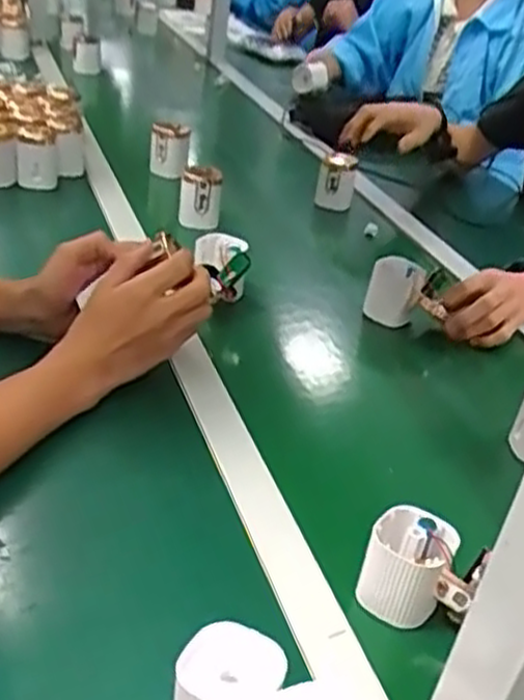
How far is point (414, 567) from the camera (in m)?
0.533
